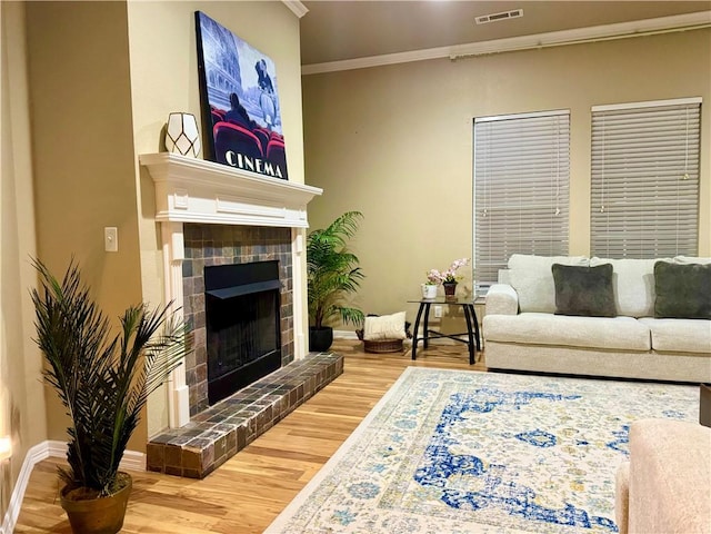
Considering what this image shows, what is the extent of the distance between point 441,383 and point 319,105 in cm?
322

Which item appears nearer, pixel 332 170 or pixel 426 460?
pixel 426 460

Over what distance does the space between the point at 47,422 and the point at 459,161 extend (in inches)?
155

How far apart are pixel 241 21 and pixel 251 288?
1.71 m

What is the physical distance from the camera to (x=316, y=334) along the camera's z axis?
4.53 m

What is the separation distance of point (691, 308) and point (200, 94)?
3.70m

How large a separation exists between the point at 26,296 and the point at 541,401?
301cm

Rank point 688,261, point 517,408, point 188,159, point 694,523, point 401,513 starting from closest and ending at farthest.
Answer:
point 694,523, point 401,513, point 188,159, point 517,408, point 688,261

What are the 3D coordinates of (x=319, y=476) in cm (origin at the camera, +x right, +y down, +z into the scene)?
(-17, 96, 224)

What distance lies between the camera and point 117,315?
233 cm

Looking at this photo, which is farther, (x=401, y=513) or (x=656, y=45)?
(x=656, y=45)

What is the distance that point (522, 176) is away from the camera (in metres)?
4.69

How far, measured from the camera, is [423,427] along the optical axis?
2795 mm

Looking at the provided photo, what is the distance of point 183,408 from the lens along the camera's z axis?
2.49 m

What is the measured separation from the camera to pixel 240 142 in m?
2.97

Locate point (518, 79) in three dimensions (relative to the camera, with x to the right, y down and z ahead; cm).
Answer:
(154, -177, 461)

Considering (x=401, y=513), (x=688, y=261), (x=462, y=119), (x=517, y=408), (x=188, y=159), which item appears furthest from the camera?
(x=462, y=119)

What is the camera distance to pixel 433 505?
198cm

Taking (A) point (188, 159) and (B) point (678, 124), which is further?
(B) point (678, 124)

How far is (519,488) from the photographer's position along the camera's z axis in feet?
6.88

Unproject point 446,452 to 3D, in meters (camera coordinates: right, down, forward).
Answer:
(0.46, 0.94, 2.46)

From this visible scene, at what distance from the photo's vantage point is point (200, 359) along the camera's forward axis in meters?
2.68

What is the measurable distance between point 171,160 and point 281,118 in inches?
60.4
